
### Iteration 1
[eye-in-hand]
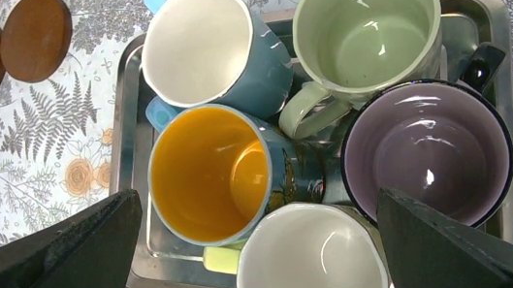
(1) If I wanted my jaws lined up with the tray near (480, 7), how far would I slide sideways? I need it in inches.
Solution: right 6 inches

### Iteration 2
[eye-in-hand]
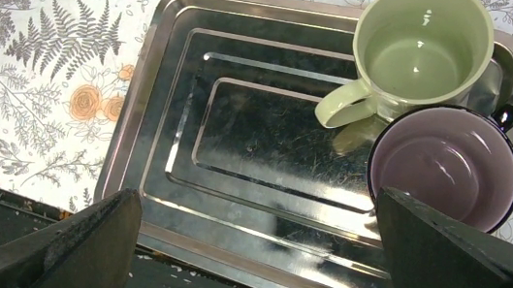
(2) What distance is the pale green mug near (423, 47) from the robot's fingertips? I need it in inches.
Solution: 10 inches
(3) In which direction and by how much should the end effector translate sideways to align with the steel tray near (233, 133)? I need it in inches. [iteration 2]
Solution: left 1 inch

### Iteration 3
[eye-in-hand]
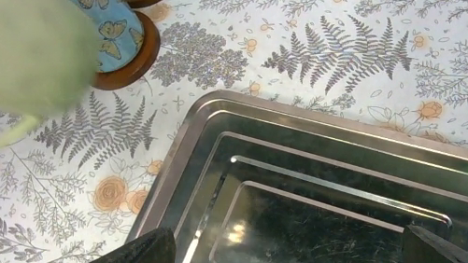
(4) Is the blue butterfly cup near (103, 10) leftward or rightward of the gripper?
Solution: left
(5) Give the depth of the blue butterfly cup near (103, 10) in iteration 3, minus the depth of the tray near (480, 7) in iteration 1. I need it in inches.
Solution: 4 inches

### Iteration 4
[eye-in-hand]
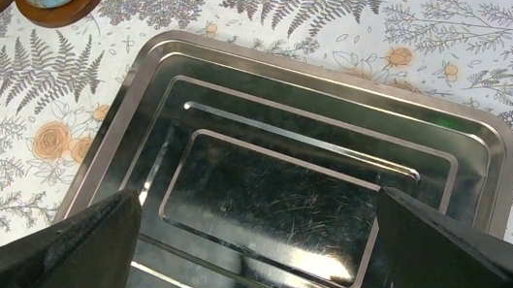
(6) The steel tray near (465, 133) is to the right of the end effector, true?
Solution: yes
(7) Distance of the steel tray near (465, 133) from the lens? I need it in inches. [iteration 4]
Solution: 13 inches
